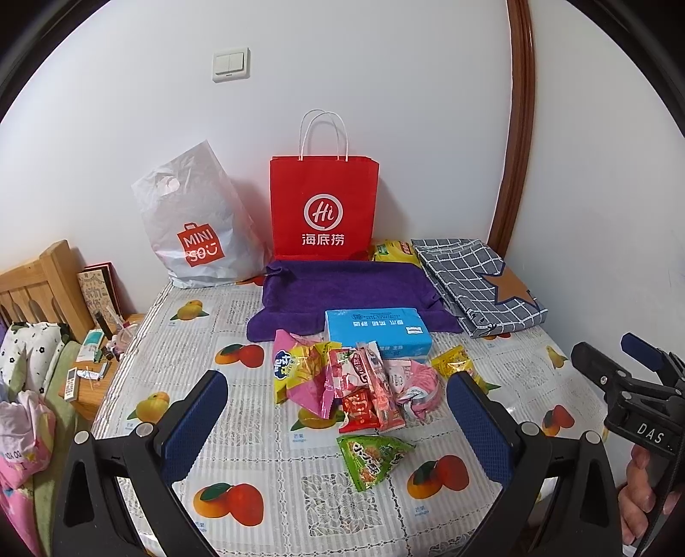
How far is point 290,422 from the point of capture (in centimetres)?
30.6

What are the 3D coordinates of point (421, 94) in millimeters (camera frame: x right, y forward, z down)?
(214, 495, -514)

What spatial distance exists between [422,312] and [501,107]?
2.235ft

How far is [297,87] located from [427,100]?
326 mm

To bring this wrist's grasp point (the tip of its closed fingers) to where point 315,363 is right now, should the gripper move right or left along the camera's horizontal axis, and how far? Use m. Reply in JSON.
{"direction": "left", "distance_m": 0.027}

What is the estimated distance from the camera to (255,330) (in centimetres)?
42.9

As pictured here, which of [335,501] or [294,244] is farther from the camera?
[294,244]

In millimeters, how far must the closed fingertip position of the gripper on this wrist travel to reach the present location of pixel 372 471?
191

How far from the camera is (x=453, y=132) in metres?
0.561

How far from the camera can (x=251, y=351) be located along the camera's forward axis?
40.7 centimetres

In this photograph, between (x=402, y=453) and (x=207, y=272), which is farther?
(x=207, y=272)

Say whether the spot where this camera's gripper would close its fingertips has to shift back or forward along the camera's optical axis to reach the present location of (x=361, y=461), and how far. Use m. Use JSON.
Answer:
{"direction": "forward", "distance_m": 0.120}

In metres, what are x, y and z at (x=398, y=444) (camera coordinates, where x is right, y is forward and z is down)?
(0.065, 0.244, 0.156)

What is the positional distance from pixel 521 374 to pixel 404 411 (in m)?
0.246

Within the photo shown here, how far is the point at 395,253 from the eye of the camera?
25.70 inches

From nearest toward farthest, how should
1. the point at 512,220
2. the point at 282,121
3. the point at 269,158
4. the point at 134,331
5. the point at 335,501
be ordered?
the point at 335,501, the point at 134,331, the point at 282,121, the point at 269,158, the point at 512,220

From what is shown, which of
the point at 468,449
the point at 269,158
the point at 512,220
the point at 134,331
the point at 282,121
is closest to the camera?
the point at 468,449

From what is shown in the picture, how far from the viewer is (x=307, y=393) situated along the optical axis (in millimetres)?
316

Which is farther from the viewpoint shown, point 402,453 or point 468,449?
point 468,449

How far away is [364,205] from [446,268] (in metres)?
0.262

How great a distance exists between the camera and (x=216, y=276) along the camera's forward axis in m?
0.549

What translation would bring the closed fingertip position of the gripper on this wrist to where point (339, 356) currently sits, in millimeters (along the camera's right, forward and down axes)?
(3, 205, 42)

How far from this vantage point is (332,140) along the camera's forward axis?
0.552 metres

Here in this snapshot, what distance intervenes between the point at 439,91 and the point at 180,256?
2.478 ft

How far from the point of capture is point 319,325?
446mm

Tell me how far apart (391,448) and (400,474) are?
5.1cm

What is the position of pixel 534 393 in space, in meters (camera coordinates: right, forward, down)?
(0.338, 0.334, 0.164)
